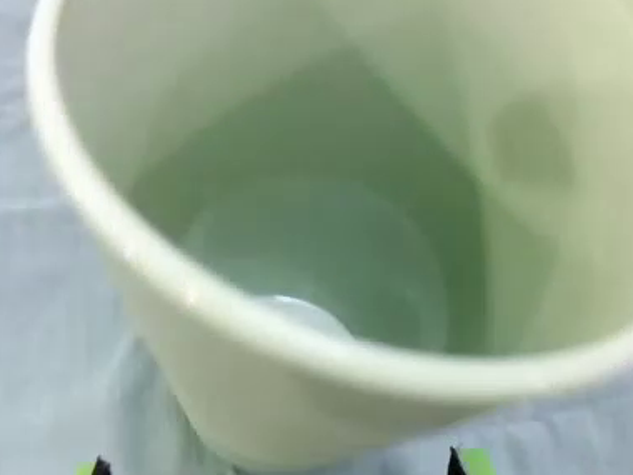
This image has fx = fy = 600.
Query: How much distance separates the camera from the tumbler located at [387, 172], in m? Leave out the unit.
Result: 0.14
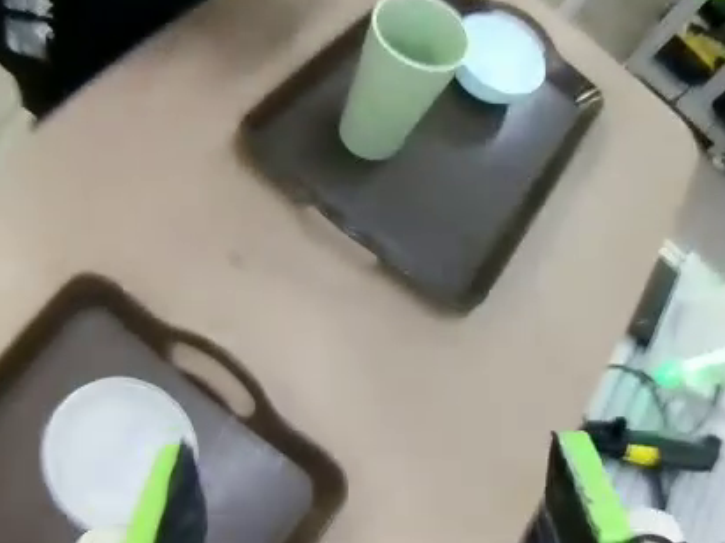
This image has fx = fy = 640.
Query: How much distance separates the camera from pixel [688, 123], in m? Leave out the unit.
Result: 2.23
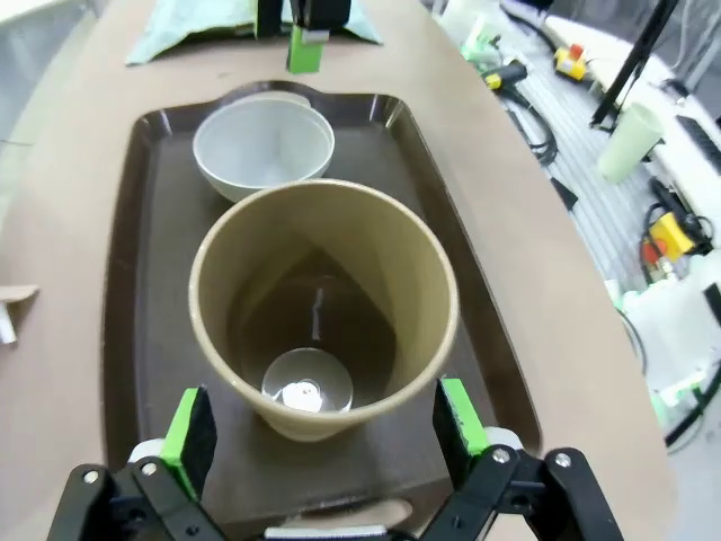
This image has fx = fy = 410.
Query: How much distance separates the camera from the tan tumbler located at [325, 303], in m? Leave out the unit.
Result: 0.23
